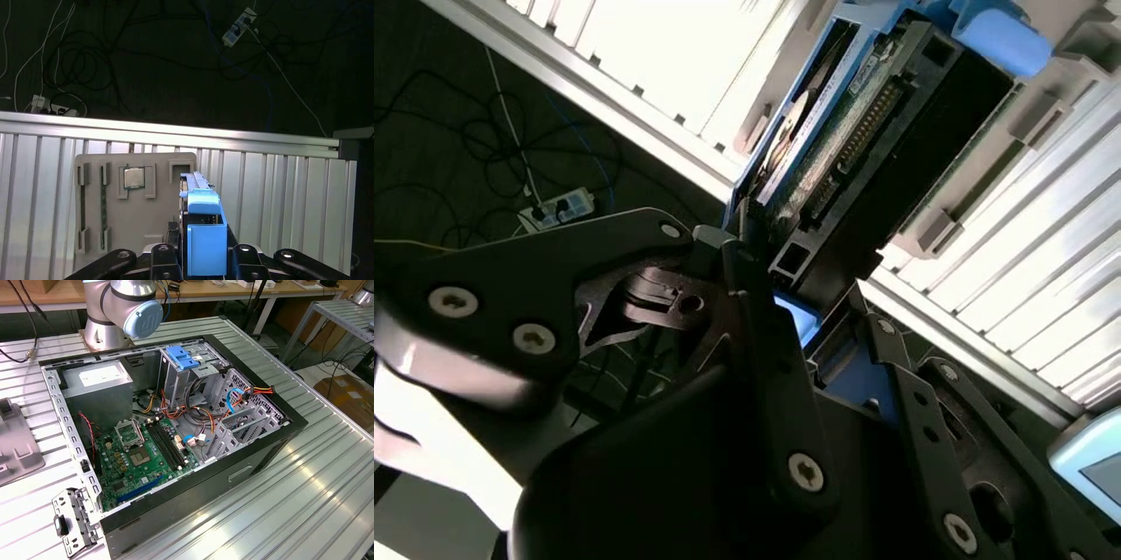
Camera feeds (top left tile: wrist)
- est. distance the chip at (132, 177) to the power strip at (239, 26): 118.4 cm
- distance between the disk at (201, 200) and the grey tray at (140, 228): 30.0 cm
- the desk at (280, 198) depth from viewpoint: 42.1 cm
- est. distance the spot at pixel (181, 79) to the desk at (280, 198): 96.8 cm
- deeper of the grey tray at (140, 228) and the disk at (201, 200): the grey tray
